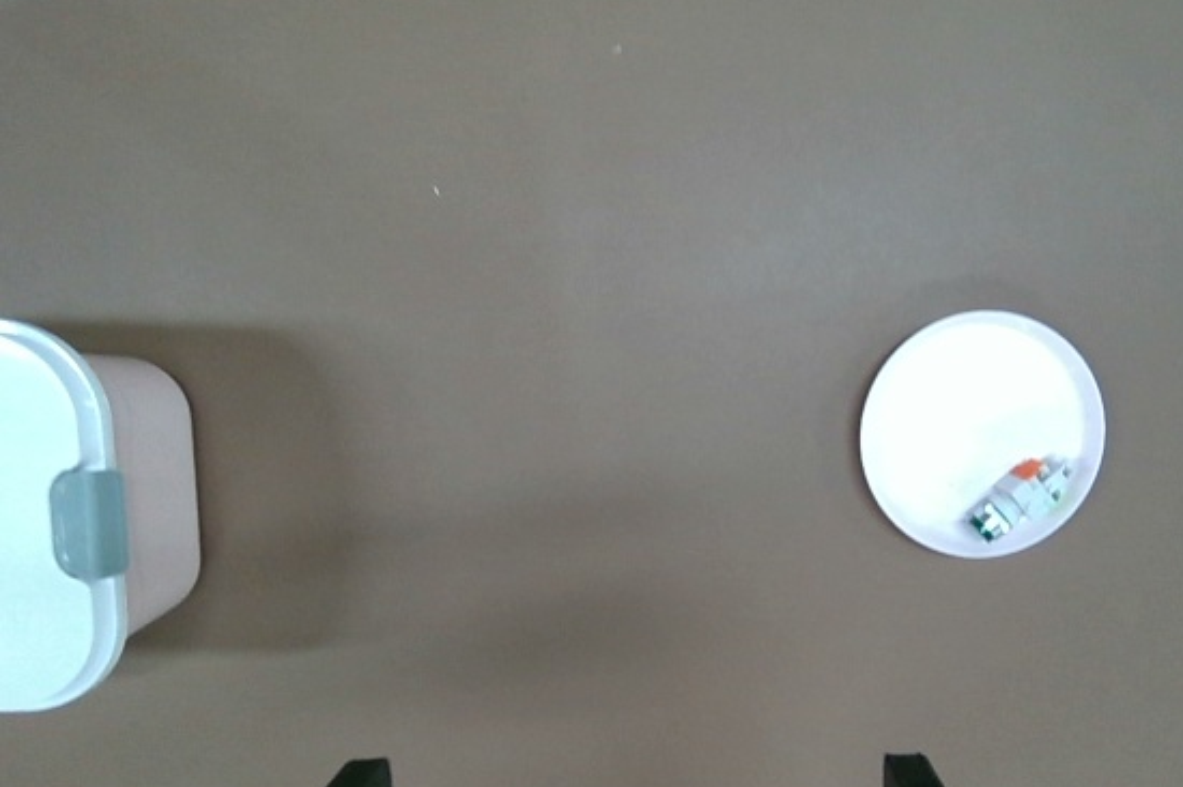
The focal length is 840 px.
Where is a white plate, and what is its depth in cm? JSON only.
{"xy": [936, 392], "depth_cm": 62.9}
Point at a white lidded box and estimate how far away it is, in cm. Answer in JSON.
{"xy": [44, 534], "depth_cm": 49.1}
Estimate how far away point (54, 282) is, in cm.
61.9
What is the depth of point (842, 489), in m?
0.64
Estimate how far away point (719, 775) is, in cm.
67.6
